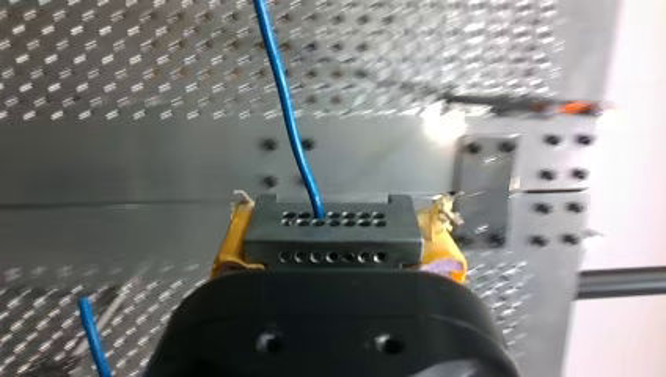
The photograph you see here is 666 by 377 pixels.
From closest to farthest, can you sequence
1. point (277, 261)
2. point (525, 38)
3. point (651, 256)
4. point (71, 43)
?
point (277, 261), point (71, 43), point (525, 38), point (651, 256)

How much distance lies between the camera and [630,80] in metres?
0.418

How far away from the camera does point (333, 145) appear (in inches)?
15.24

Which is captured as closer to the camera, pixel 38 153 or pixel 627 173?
pixel 38 153

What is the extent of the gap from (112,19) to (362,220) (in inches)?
12.31

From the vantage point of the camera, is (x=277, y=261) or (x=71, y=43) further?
(x=71, y=43)

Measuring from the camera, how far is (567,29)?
387 mm

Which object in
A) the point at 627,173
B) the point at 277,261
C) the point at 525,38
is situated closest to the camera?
the point at 277,261

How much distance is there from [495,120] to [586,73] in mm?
86

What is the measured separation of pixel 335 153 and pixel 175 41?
0.488 feet

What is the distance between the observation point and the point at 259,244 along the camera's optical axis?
11.2 cm

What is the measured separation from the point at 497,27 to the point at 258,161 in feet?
0.723

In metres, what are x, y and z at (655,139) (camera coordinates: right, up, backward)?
(0.304, 0.051, -0.441)

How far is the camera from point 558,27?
1.266ft

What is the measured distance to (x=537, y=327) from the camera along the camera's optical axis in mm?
453

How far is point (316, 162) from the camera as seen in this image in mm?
389

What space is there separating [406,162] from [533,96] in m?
0.120

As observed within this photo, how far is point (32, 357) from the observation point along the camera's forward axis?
39.9cm

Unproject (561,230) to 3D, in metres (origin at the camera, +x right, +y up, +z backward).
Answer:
(0.210, -0.033, -0.431)

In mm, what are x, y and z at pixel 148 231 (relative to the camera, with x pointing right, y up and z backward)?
(-150, -31, -386)

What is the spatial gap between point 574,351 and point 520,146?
254 mm

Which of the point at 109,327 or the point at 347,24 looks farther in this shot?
the point at 109,327

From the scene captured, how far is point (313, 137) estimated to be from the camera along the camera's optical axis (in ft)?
1.258
